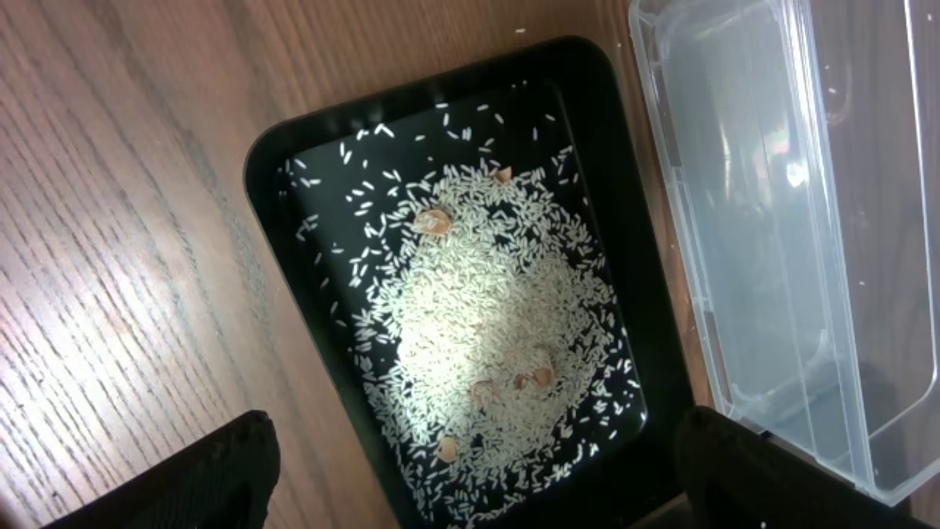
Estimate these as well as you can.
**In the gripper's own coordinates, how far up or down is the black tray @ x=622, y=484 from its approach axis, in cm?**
Down by 20.4 centimetres

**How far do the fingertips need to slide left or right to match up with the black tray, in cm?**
Right by 10.1 centimetres

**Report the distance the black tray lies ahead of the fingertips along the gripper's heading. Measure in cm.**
15.5 centimetres

